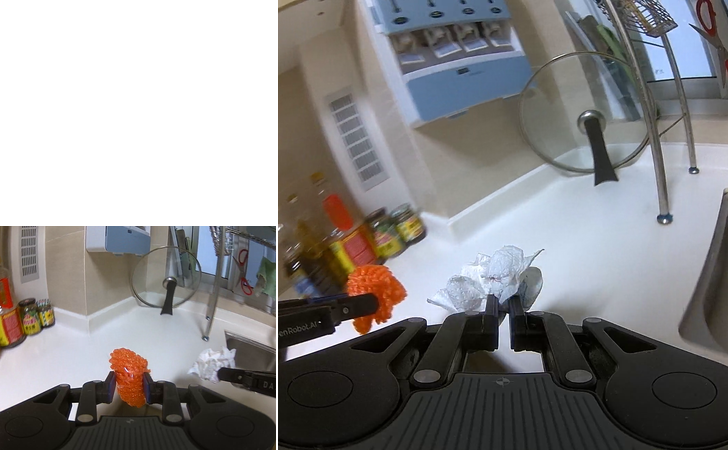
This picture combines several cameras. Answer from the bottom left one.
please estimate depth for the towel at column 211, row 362 ~0.196 m.
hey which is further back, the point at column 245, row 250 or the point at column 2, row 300 The point at column 245, row 250.
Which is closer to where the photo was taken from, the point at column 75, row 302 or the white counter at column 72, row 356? The white counter at column 72, row 356.
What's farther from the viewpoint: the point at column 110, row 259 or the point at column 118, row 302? The point at column 118, row 302.
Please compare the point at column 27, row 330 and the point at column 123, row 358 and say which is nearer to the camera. The point at column 123, row 358.
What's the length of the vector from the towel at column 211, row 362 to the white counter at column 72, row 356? ~0.330 m.
